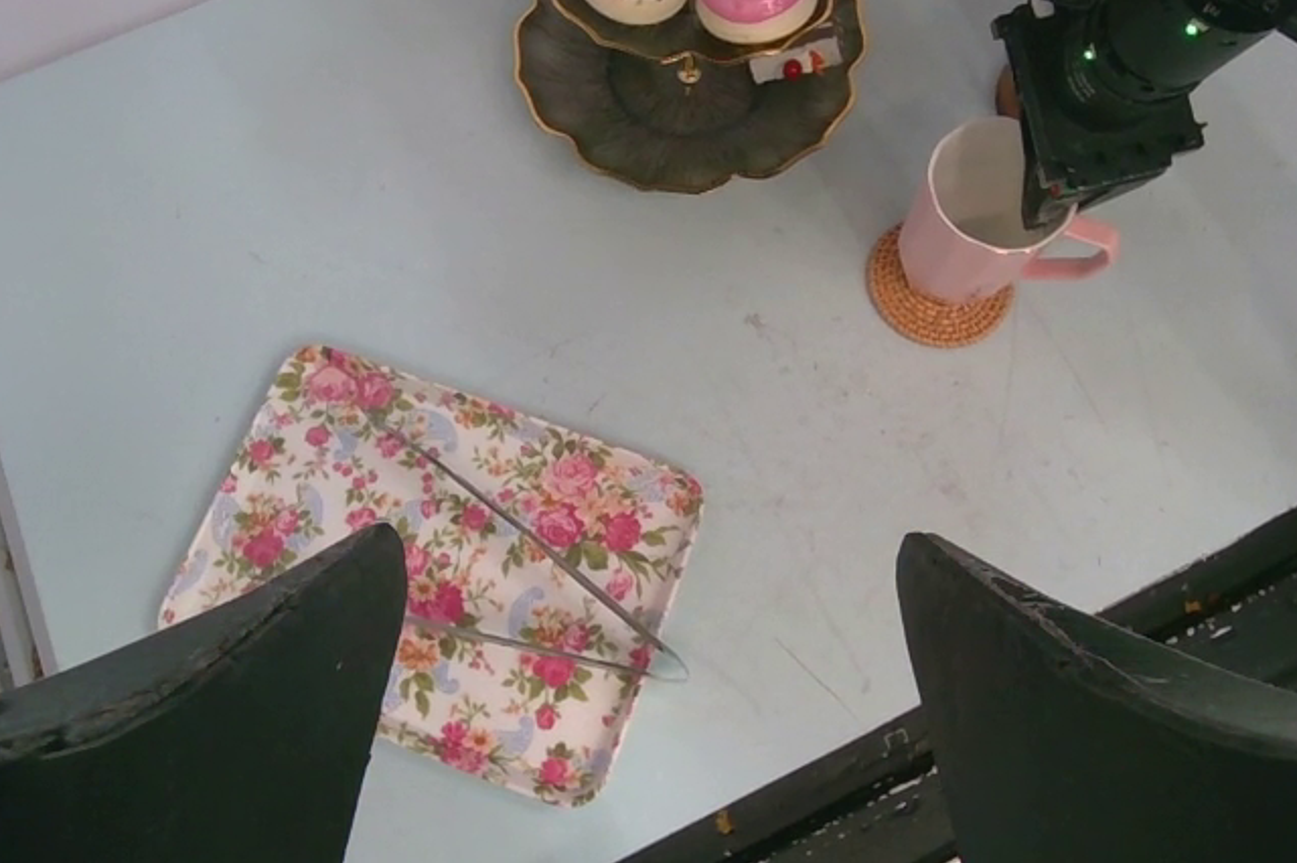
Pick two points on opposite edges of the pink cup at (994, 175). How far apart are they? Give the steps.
Real size: about 9.2 cm
Edge pixels: (983, 121), (1015, 277)
Size in pixels = sqrt((1015 - 983)^2 + (277 - 121)^2) = 159 px
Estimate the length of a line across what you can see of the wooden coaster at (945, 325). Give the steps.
Real size: about 9.5 cm
Edge pixels: (868, 264), (994, 329)
Size in pixels = sqrt((994 - 868)^2 + (329 - 264)^2) = 142 px
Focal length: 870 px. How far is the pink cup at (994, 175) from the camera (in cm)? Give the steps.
Depth = focal length * real size / size in pixels = 870 * 9.2 / 159 = 50.3 cm
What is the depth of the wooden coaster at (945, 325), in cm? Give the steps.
Depth = focal length * real size / size in pixels = 870 * 9.5 / 142 = 58.2 cm
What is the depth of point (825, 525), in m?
0.55
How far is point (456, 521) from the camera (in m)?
0.56
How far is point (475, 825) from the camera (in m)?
0.51
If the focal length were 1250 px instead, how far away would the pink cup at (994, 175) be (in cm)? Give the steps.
Depth = focal length * real size / size in pixels = 1250 * 9.2 / 159 = 72.3 cm
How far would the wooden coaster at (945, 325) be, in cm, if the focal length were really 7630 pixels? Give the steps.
Depth = focal length * real size / size in pixels = 7630 * 9.5 / 142 = 510.5 cm
